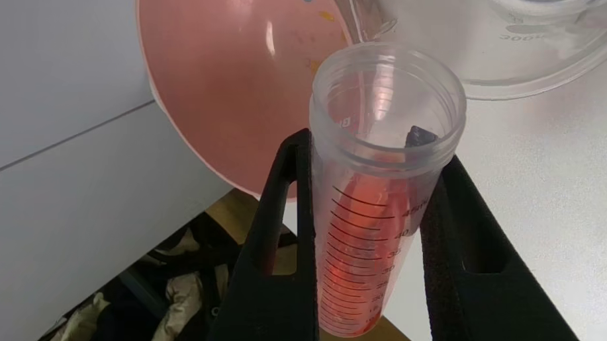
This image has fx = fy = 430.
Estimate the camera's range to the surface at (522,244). 10.2 inches
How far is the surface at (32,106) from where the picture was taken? 12.7 inches
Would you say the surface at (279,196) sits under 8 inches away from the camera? yes
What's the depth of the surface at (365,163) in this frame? 3.6 inches
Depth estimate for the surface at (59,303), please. 23.7 inches
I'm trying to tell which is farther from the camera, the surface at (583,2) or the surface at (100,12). the surface at (100,12)
